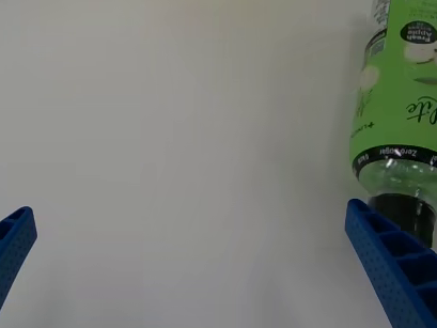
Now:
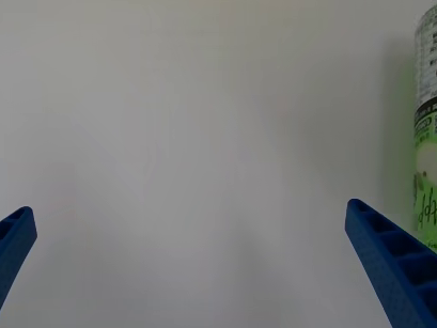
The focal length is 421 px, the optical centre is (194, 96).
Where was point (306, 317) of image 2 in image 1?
[264, 206]
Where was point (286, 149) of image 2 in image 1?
[263, 91]
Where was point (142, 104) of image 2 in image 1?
[151, 62]
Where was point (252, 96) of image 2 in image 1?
[240, 57]
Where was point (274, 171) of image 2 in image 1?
[250, 106]
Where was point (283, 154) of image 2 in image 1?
[260, 95]
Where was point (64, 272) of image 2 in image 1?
[73, 175]
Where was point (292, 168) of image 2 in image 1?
[265, 104]
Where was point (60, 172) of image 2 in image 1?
[79, 108]
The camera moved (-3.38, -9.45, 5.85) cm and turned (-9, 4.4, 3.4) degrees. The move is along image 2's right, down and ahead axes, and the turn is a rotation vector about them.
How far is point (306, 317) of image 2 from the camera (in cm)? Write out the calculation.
Match in image 1: (264, 206)
Lens distortion: small
Corrected for the turn = (264, 206) rotated by (9, -4.4, -3.4) degrees = (234, 134)
Parallax in y = 134 - 317 = -183 px
Pixels from centre = 134 - 96 = 38 px
Depth = (focal length × move down - pixels from centre × move ahead) / parallax = (421 × (-9.45) - 38 × 5.85) / (-183) = (-3978.45 - 222.3) / (-183) = -4200.75 / (-183) = 23.0 cm
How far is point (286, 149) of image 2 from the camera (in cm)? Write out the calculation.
Match in image 1: (263, 91)
Lens distortion: small
Corrected for the turn = (263, 91) rotated by (9, -4.4, -3.4) degrees = (228, 21)
Parallax in y = 21 - 149 = -128 px
Pixels from centre = 21 - 96 = -75 px
Depth = (focal length × move down - pixels from centre × move ahead) / parallax = (421 × (-9.45) - (-75) × 5.85) / (-128) = (-3978.45 - (-438.75)) / (-128) = -3539.7 / (-128) = 27.7 cm
